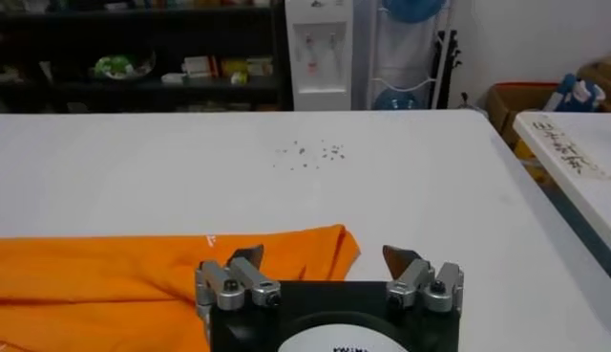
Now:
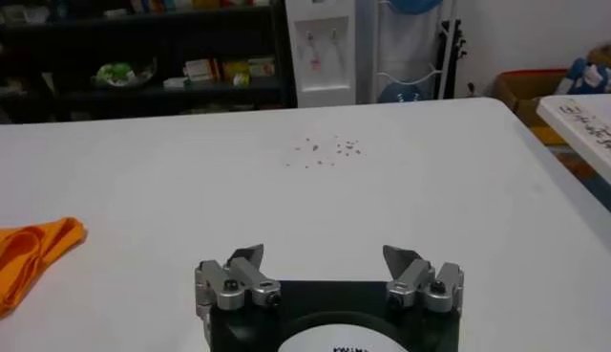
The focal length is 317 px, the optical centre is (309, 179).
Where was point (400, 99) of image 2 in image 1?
[395, 105]
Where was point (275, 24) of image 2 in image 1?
[274, 25]
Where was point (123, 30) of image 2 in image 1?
[124, 23]
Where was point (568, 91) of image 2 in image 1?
[557, 105]
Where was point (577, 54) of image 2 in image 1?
[568, 69]
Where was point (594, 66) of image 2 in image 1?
[583, 82]
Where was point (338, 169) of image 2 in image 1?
[322, 172]
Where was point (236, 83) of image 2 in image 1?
[234, 82]
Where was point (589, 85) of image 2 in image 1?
[577, 100]
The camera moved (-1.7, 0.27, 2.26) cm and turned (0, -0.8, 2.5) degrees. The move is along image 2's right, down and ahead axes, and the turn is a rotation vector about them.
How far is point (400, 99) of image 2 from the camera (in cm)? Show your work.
In image 1: (395, 105)
Lens distortion: small
With the camera's turn undone = (395, 105) rotated by (0, 0.8, -2.5) degrees = (396, 101)
Disparity in x = 396 - 400 = -4 px, too small to triangulate
Depth by eye ≈ 163.0 cm
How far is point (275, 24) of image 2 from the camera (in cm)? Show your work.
In image 1: (274, 25)
Lens distortion: small
With the camera's turn undone = (274, 25) rotated by (0, 0.8, -2.5) degrees = (272, 27)
Disparity in x = 272 - 275 = -3 px, too small to triangulate
Depth by eye ≈ 148.0 cm
